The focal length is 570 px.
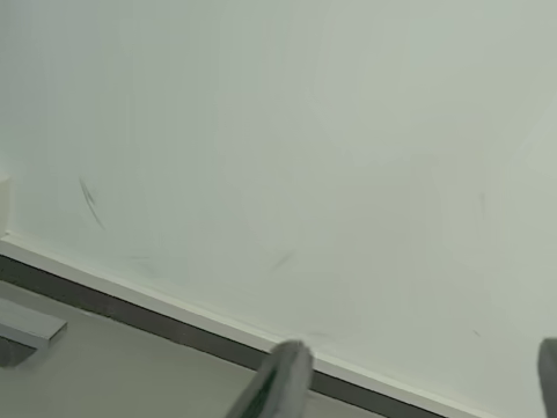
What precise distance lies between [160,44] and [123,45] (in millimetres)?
44

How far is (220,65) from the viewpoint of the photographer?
0.71 m

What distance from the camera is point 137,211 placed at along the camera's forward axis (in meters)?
0.80

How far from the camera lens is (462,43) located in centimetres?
62.2

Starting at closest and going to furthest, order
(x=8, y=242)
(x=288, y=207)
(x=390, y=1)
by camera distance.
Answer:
1. (x=390, y=1)
2. (x=288, y=207)
3. (x=8, y=242)

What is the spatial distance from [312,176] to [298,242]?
92 mm

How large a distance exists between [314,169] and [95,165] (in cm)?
27.8

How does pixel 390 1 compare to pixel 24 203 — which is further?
pixel 24 203

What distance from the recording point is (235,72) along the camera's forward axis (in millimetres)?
704

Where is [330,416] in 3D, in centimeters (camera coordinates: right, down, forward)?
(7.1, 29.9, 79.7)

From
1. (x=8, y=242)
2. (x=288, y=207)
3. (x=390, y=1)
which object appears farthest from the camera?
(x=8, y=242)

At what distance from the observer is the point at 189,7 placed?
694mm

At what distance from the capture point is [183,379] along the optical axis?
2.630ft

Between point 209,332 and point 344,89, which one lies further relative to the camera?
point 209,332

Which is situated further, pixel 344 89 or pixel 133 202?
pixel 133 202

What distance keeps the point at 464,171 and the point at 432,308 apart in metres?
0.19

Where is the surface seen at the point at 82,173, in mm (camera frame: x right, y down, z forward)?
(-240, -40, 803)

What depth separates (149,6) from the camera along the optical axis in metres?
0.71

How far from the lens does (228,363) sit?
849mm

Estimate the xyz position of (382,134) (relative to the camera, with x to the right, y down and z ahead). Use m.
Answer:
(0.123, -0.087, 0.679)

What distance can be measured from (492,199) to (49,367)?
0.59 metres

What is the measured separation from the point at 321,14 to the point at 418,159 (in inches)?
7.37

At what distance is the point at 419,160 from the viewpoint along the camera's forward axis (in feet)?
2.22
